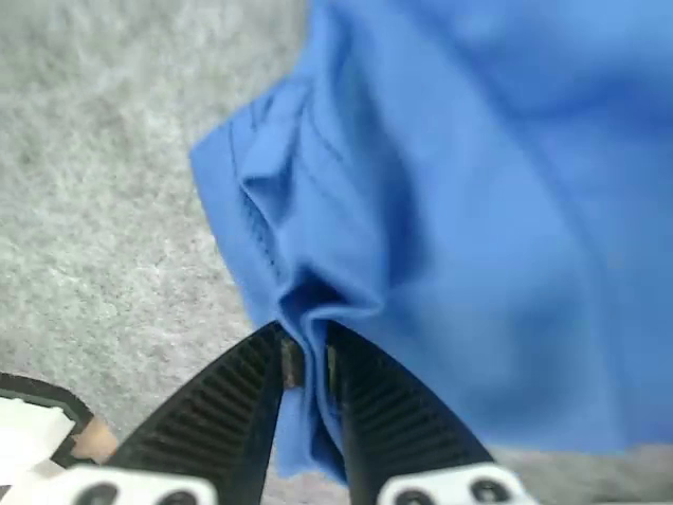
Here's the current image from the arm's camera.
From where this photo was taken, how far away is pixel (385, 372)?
Somewhere near 10.7 centimeters.

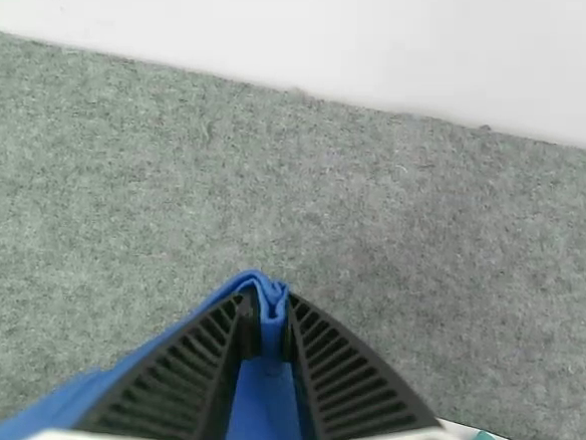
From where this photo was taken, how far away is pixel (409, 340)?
Somewhere near 27.3 centimeters.

